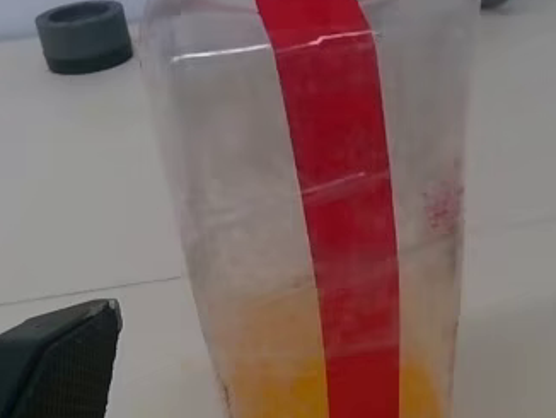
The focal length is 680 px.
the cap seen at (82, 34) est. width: 6.1 cm
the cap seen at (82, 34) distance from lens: 46.1 cm
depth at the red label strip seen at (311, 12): 8.8 cm
